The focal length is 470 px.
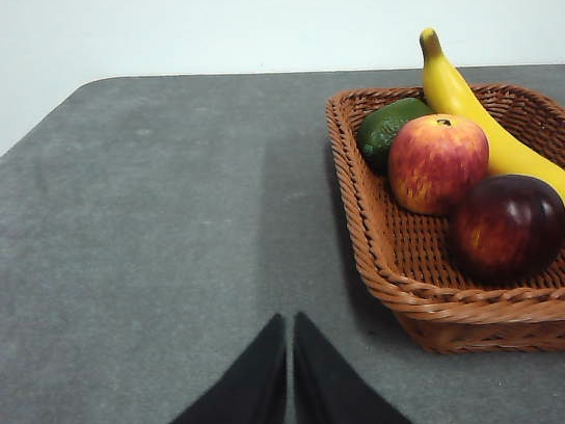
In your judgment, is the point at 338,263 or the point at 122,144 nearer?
the point at 338,263

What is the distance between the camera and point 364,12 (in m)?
0.661

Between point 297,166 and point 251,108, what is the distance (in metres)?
0.170

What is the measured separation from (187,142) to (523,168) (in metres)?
0.320

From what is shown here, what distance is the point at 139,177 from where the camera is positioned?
1.430 feet

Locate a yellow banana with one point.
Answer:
(490, 131)

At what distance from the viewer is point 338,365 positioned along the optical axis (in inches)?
3.64

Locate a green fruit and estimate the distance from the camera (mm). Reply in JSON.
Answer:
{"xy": [388, 126], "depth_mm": 381}

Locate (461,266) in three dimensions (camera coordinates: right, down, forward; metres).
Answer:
(0.110, 0.033, 0.288)

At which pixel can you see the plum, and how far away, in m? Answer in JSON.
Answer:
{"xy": [506, 226], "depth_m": 0.259}

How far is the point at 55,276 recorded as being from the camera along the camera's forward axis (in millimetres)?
319

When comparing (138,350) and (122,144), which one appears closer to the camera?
(138,350)

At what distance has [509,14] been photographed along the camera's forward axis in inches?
26.16

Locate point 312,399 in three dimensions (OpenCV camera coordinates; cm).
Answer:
(0.6, 3.5, 8.9)

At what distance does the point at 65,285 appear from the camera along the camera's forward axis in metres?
0.312

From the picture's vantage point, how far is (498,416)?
226mm

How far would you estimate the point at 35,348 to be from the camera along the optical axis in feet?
0.876

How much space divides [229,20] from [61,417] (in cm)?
56.8

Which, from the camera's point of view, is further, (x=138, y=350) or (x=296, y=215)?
(x=296, y=215)

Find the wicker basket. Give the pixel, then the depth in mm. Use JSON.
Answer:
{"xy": [437, 306], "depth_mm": 205}

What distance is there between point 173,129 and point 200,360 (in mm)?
332

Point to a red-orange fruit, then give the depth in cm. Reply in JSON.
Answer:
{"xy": [437, 161], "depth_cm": 31.7}
